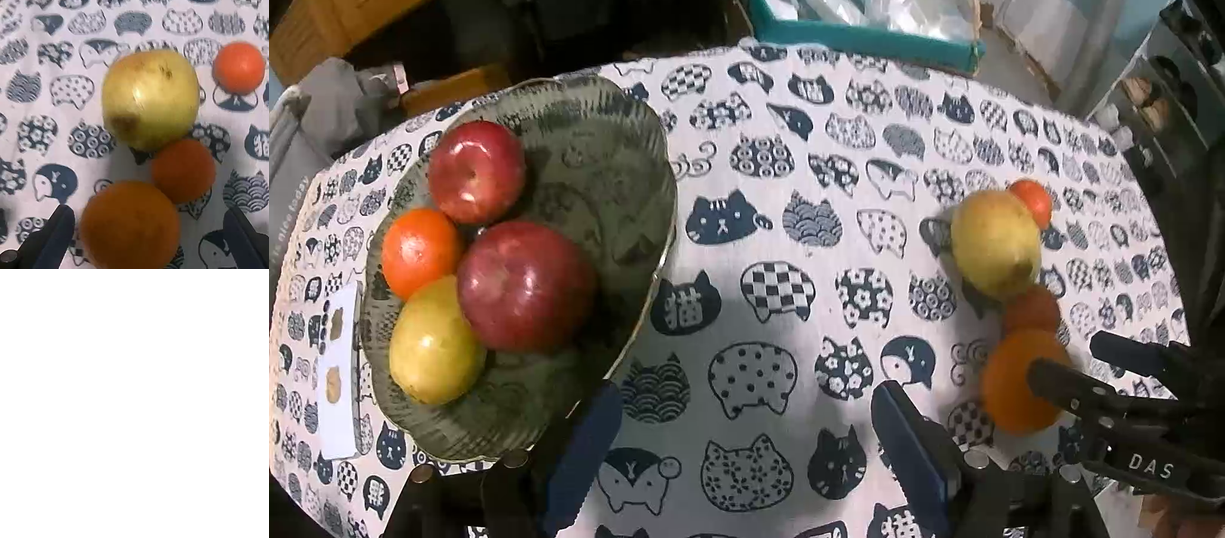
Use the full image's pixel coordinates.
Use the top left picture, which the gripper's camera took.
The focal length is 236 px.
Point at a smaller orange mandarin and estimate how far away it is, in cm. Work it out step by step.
Pixel: (182, 170)
Endpoints: (169, 144), (198, 198)
Size in pixels = √((198 − 169)² + (198 − 144)²) = 61 px
Physical size ≈ 3.9 cm
Distance = focal length × physical size / size in pixels = 236 × 3.9 / 61 = 15.1 cm
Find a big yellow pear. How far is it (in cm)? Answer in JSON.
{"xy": [150, 99], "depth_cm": 13.5}
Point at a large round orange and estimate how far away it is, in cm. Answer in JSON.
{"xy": [130, 229], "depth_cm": 11.5}
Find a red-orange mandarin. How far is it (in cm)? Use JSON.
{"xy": [239, 67], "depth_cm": 16.7}
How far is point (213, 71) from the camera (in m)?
0.205
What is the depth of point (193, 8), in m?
0.220
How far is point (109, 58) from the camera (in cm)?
21.2
